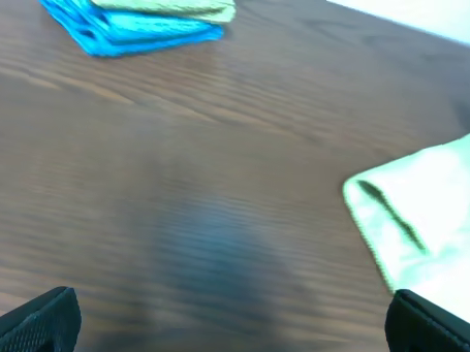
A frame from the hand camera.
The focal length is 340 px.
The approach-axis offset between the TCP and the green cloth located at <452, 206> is nineteen centimetres.
